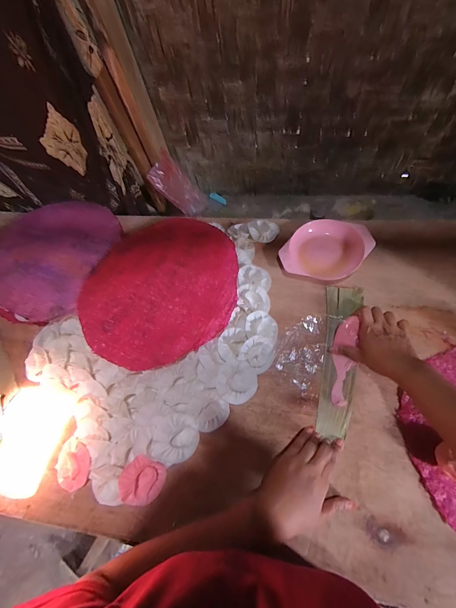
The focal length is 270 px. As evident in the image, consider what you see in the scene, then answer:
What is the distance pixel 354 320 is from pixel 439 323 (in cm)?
15.1

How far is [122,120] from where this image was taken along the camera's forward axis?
1.818ft

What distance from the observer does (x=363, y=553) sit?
362mm

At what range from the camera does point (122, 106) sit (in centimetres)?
53.9

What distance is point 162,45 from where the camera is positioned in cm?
50.8

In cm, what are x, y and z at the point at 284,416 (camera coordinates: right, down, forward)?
(9.6, 19.0, 45.3)

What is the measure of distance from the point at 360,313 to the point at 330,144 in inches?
16.84

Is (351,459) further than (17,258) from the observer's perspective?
No

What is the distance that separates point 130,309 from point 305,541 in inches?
18.49

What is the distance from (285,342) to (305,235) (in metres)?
0.234

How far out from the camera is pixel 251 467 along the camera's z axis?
0.425m

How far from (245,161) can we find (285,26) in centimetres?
27.2

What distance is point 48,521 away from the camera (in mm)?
423

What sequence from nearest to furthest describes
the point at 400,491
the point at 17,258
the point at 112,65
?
1. the point at 400,491
2. the point at 112,65
3. the point at 17,258

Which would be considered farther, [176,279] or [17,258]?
[17,258]

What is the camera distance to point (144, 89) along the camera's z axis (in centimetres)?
56.6

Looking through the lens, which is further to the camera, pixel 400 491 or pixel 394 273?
pixel 394 273

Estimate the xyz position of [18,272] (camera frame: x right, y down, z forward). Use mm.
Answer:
(-468, -70, 600)

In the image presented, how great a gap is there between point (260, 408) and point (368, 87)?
2.110ft

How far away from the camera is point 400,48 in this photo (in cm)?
46.4

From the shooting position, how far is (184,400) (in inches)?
18.34

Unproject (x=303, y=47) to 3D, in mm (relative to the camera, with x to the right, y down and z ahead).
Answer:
(136, -460, 481)

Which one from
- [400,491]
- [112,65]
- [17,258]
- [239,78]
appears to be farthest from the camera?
[17,258]
